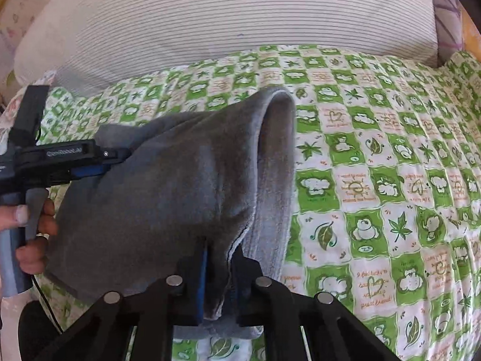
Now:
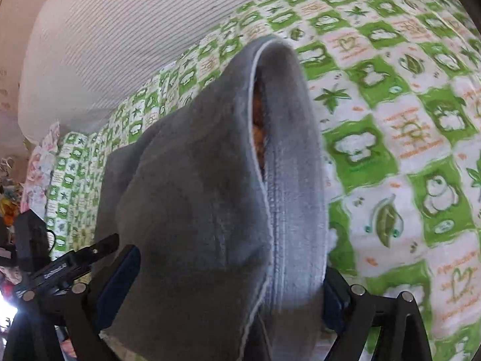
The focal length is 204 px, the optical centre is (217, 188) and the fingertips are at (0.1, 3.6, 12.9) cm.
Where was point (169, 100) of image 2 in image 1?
[173, 99]
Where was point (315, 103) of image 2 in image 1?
[296, 149]
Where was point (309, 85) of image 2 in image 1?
[296, 135]
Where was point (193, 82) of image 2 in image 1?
[203, 93]
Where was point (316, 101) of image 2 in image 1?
[297, 148]
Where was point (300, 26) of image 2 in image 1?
[306, 88]
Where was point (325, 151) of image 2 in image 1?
[294, 180]
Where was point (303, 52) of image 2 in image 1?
[301, 110]
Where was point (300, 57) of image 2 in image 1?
[297, 112]
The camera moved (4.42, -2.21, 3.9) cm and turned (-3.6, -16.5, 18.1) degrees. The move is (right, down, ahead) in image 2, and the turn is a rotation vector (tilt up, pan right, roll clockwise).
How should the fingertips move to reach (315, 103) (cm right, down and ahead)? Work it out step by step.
In image 1: (296, 149)
Lens distortion: too large to triangulate
Estimated depth ≈ 12.3 cm
Right of the camera ≈ 7.0 cm
Down from the camera ≈ -6.0 cm
From the fingertips = (right, down, depth) − fingertips = (7.0, -6.0, 12.3) − (0.1, 3.6, 12.9) = (6.9, -9.6, -0.6) cm
Between the fingers? no
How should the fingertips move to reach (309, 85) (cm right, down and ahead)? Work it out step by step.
In image 1: (296, 135)
Lens distortion: too large to triangulate
Estimated depth ≈ 13.0 cm
Right of the camera ≈ 7.0 cm
Down from the camera ≈ -7.9 cm
From the fingertips = (right, down, depth) − fingertips = (7.0, -7.9, 13.0) − (0.1, 3.6, 12.9) = (6.9, -11.5, 0.1) cm
Between the fingers? no
